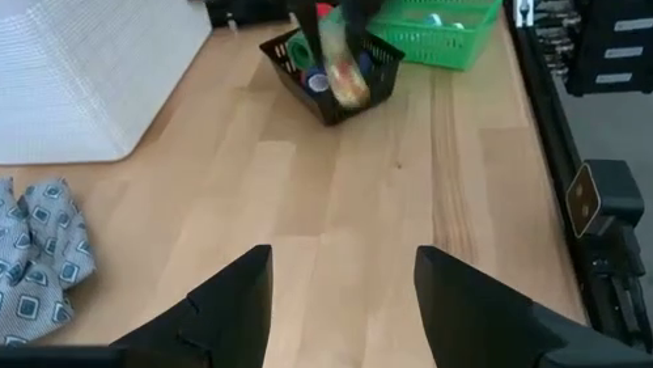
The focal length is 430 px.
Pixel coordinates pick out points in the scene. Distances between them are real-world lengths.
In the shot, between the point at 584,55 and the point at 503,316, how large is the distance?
2.488 ft

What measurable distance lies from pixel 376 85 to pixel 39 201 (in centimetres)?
38.5

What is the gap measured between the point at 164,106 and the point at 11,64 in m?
0.188

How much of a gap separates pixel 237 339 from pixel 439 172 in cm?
35.6

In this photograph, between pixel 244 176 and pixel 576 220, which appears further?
pixel 244 176

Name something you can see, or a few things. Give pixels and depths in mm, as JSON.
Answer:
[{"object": "tabletop", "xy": [376, 199], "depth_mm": 392}]

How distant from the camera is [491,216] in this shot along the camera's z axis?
363mm

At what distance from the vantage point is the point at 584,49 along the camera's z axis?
683 millimetres

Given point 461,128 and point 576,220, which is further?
point 461,128

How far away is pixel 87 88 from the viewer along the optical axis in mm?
411

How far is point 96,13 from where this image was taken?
0.407 meters

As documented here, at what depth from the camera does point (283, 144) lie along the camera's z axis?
1.521 ft

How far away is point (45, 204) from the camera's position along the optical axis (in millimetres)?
429

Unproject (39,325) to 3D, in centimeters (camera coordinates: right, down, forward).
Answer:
(-23.2, 11.4, 32.4)

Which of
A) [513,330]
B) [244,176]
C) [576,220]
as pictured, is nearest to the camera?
[513,330]

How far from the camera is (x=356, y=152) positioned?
1.438ft

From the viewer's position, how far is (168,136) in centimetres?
50.6

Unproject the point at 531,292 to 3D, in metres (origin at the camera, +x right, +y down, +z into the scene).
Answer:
(0.148, 0.079, 0.314)
